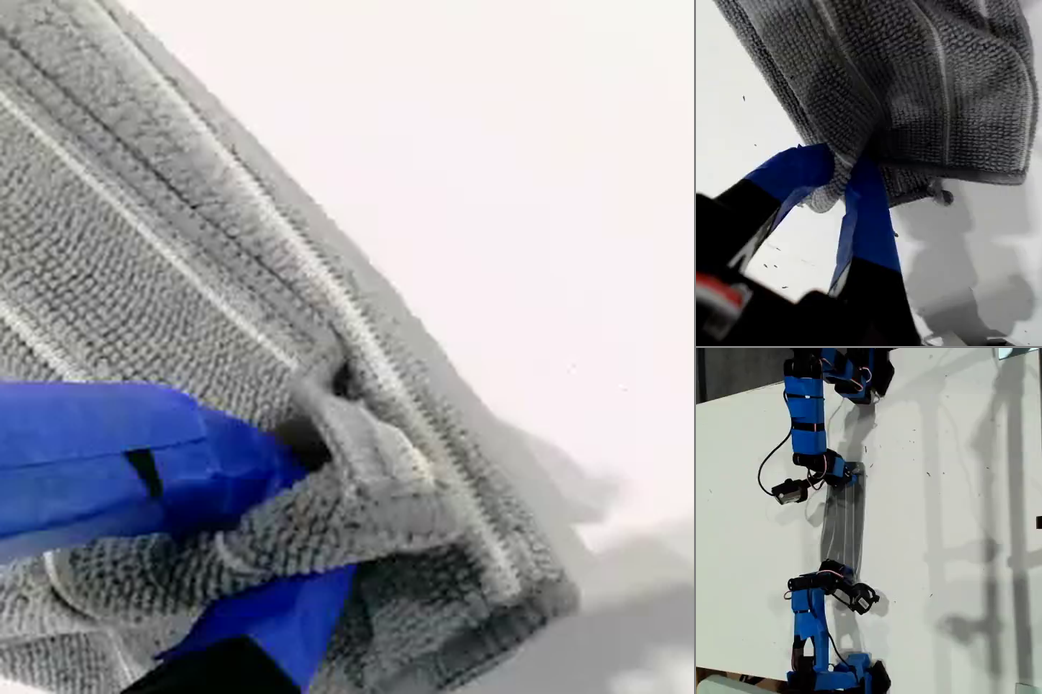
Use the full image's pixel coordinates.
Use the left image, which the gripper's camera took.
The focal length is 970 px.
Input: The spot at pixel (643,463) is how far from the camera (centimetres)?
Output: 14.0 cm.
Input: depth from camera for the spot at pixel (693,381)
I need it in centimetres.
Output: 13.4 cm.
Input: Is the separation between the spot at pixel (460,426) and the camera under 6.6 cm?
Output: No.
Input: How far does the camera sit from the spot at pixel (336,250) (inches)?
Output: 6.0 in.
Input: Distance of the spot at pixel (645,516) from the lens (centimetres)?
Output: 14.3 cm.
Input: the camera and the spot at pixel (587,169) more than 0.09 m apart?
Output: Yes.
